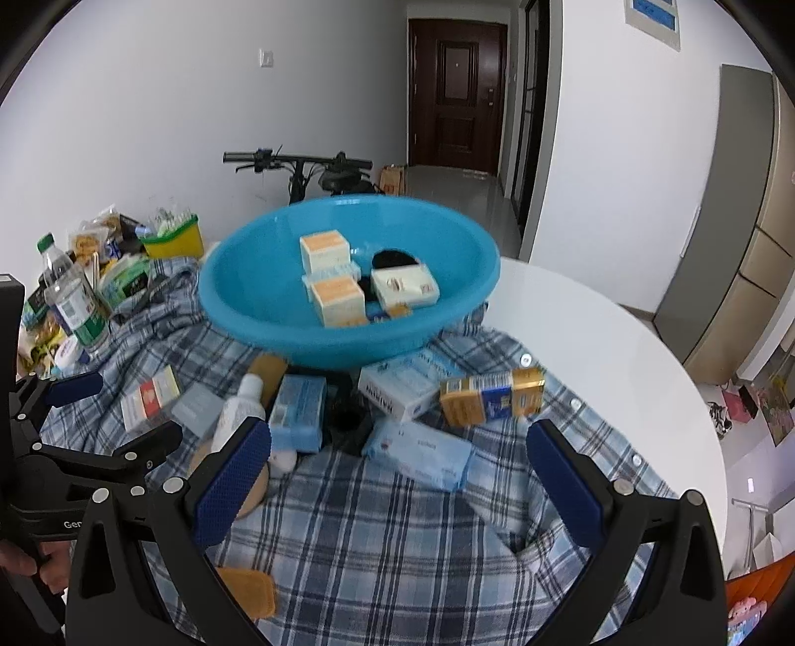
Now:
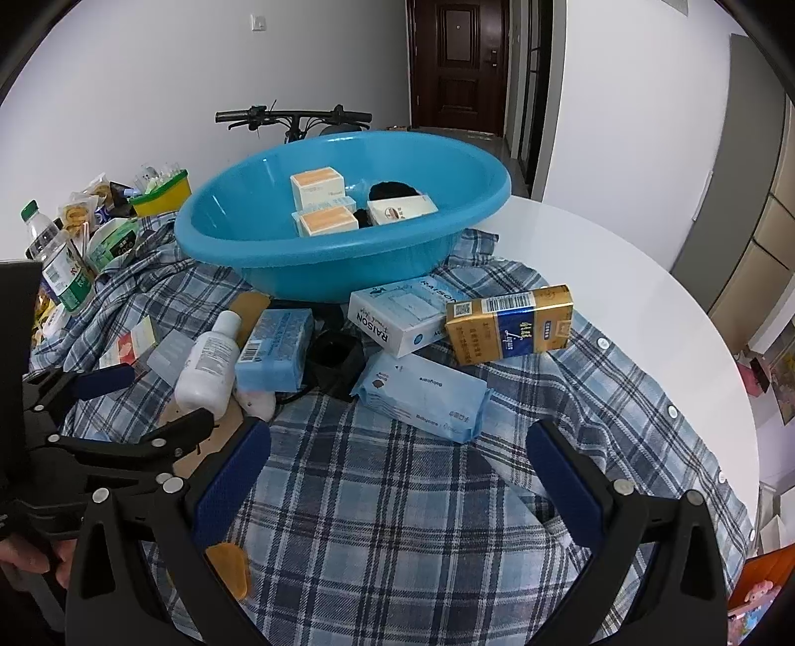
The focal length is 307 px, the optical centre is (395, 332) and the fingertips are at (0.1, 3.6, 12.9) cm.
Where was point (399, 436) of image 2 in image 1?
[400, 486]
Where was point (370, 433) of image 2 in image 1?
[377, 483]
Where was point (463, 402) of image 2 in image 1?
[452, 461]
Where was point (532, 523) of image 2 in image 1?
[506, 553]
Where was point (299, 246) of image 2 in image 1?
[317, 335]
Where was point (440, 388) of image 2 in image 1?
[434, 449]
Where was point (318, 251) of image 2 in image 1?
[334, 342]
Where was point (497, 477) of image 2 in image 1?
[478, 518]
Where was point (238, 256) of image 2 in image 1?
[262, 336]
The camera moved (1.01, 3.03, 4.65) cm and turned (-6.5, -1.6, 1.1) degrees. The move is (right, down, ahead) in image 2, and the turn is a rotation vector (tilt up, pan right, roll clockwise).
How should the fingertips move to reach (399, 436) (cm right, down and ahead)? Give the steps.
Same point in image 1: (400, 486)
Lens distortion: small
With the camera's turn undone = (400, 486) rotated by (6.5, 1.6, -1.1) degrees = (411, 445)
Disparity in x = 411 − 399 = 12 px
Pixels from centre = 411 − 395 = 16 px
Depth = (focal length × move right − pixels from centre × move ahead) ÷ disparity = (307 × 1.01 − 16 × 4.65) ÷ 12 = (310.07 − 74.4) ÷ 12 = 235.67 ÷ 12 = 19.6 cm
Right of the camera ≈ 0.3 cm
Down from the camera ≈ 7.0 cm
Offset = (right, down, depth) − fingertips = (0.3, 7.0, 19.6) − (0.1, 3.6, 12.9) = (0.2, 3.4, 6.7) cm
Would closing now pinch that exact spot? no
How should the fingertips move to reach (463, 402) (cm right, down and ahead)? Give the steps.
Same point in image 1: (452, 461)
Lens distortion: too large to triangulate
Estimated depth ≈ 18.2 cm
Right of the camera ≈ 4.2 cm
Down from the camera ≈ 4.3 cm
Offset = (right, down, depth) − fingertips = (4.2, 4.3, 18.2) − (0.1, 3.6, 12.9) = (4.1, 0.7, 5.3) cm
Would closing now pinch that exact spot? no
